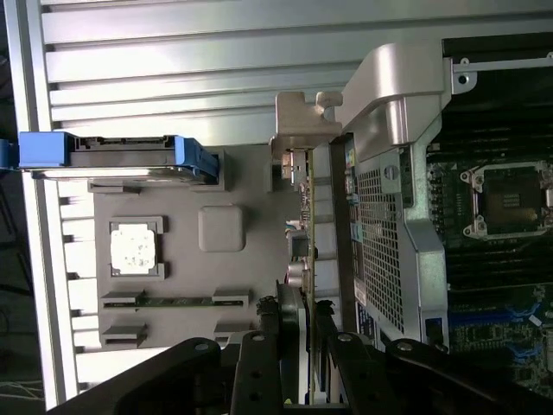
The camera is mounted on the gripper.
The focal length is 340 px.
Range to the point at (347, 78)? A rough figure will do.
Depth: 36cm.
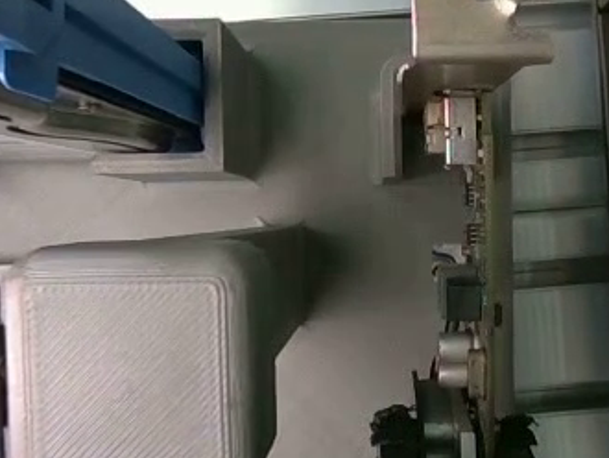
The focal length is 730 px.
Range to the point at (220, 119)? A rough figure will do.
Depth: 18cm.
